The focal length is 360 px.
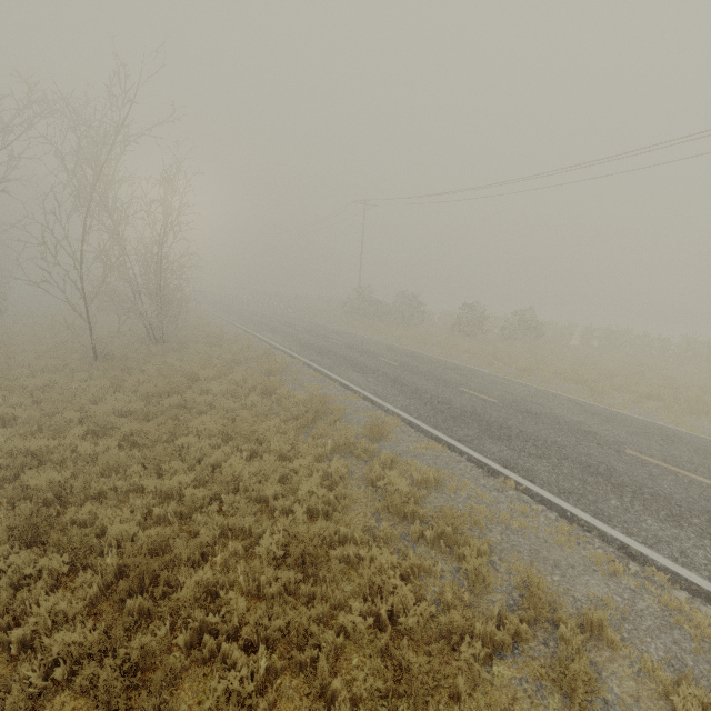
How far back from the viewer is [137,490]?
7.80 m

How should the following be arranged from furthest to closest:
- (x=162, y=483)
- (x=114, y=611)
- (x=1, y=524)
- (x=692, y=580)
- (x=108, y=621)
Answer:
(x=162, y=483)
(x=1, y=524)
(x=692, y=580)
(x=114, y=611)
(x=108, y=621)

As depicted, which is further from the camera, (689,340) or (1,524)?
(689,340)

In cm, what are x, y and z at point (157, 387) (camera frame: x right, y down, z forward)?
(-743, 119, 1333)

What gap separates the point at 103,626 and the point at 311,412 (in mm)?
6736

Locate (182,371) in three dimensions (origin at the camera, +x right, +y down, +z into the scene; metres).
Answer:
(-7.72, 0.72, 15.89)

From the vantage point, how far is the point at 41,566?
208 inches

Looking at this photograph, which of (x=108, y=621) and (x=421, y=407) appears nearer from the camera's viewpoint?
(x=108, y=621)

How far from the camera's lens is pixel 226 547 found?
630cm

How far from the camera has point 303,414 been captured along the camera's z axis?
11.5 m

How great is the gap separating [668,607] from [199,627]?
6.62 meters

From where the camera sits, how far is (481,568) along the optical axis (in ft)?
17.6

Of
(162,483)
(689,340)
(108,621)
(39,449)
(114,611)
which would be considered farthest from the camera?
(689,340)

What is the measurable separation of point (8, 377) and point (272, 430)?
1187cm

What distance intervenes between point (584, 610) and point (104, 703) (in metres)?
5.86

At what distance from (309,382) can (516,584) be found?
36.3 feet

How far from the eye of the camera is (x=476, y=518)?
6719 mm

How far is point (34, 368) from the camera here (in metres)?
15.2

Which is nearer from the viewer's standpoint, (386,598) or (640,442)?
(386,598)

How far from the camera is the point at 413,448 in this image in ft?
31.8

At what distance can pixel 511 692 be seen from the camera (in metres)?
4.13
